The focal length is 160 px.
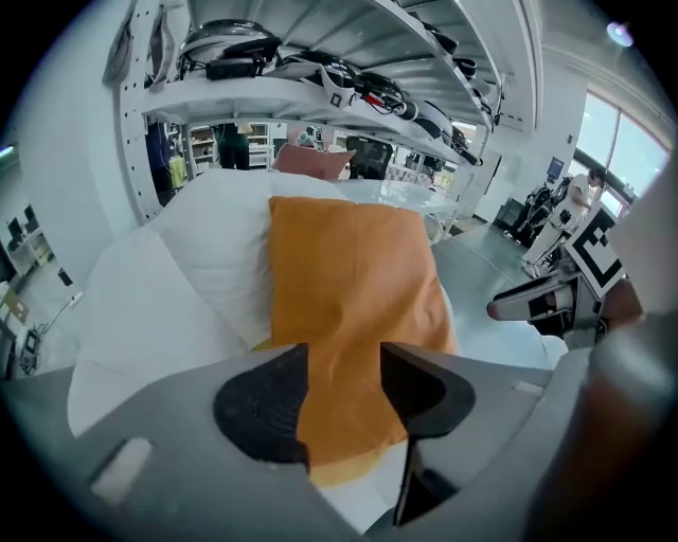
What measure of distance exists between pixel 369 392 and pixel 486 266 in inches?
69.48

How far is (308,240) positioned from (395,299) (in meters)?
0.179

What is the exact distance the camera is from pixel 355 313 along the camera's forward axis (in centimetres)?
23.8

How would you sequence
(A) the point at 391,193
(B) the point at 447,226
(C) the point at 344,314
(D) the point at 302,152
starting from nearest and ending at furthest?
1. (C) the point at 344,314
2. (D) the point at 302,152
3. (A) the point at 391,193
4. (B) the point at 447,226

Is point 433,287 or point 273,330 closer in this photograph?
point 273,330

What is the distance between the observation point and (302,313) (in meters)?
0.240

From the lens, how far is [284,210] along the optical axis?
0.983ft

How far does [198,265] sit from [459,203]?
1.798 m

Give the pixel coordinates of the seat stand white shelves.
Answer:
(317,75)

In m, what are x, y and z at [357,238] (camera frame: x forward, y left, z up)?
(0.281, -0.031, 0.054)

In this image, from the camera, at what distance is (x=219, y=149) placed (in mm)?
1223

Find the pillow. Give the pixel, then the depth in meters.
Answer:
[349,296], 0.243 meters

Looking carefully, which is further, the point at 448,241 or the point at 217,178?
the point at 448,241

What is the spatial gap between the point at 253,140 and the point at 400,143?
416.0 cm

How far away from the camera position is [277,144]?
3.476 metres

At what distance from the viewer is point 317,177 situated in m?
1.025

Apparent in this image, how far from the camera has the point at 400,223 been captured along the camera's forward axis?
328 mm

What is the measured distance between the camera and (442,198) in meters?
1.276

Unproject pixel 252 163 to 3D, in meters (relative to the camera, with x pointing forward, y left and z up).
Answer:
(3.230, 2.150, 2.594)
